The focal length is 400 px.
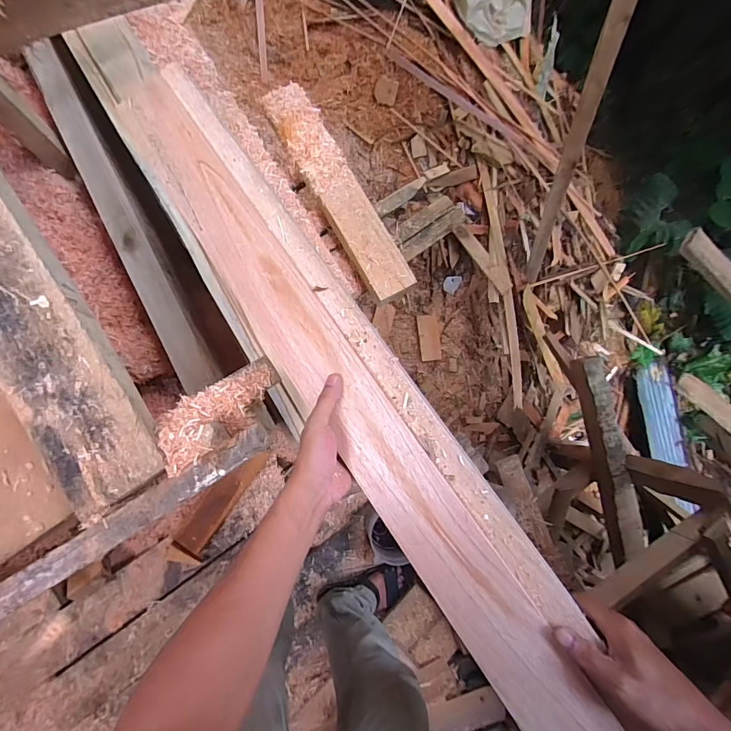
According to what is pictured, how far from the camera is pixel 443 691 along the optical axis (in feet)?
3.198

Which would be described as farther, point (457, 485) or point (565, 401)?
point (565, 401)

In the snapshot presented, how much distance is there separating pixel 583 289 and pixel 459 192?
0.825m

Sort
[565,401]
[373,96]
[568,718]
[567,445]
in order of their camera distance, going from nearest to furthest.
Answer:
[568,718] → [373,96] → [567,445] → [565,401]

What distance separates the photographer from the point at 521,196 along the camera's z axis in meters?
1.869

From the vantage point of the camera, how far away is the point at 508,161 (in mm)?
1805

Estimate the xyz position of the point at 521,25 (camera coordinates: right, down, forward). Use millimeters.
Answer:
(700, -1525, 1791)

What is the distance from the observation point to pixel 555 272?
1.962m

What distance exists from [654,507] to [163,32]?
2.808 m

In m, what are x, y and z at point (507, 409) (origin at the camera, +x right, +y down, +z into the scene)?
(0.730, 0.226, 2.063)

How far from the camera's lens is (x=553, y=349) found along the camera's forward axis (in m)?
1.910

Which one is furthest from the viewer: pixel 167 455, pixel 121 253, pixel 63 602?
pixel 63 602

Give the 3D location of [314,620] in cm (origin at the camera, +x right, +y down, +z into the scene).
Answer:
(-13.8, 68.4, 107.3)

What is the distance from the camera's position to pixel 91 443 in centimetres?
48.5

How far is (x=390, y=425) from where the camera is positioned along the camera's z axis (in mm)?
437

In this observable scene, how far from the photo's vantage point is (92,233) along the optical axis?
88.8 centimetres

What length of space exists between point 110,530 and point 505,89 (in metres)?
2.196

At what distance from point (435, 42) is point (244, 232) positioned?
1805mm

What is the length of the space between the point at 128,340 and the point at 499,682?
0.873 metres

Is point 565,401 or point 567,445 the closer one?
point 567,445

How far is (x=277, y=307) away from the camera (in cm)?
48.2

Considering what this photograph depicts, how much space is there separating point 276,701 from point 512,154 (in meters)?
2.089

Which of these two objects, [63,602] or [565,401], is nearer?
[63,602]
